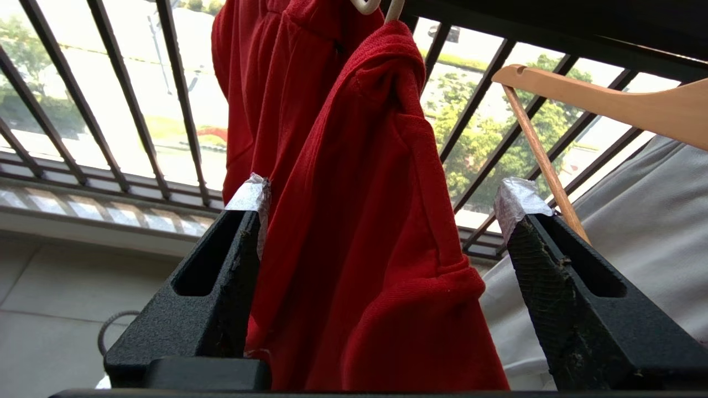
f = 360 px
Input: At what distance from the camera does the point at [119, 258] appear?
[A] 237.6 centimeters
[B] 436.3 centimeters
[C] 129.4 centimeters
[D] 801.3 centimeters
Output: [C] 129.4 centimeters
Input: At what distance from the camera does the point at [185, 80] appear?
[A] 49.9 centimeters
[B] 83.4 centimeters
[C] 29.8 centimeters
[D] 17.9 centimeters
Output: [B] 83.4 centimeters
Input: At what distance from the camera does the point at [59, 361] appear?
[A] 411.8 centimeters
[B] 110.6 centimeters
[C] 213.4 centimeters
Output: [B] 110.6 centimeters
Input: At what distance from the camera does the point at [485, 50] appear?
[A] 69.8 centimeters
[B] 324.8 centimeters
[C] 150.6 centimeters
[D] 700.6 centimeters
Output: [A] 69.8 centimeters
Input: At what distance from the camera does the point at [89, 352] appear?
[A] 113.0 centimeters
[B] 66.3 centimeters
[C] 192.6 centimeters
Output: [A] 113.0 centimeters
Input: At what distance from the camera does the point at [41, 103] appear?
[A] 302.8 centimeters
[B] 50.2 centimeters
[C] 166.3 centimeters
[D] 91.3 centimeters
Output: [D] 91.3 centimeters
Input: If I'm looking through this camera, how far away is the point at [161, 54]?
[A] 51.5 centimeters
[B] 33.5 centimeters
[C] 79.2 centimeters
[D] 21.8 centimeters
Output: [C] 79.2 centimeters
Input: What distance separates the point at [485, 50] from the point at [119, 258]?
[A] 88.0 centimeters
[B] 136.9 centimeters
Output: [B] 136.9 centimeters
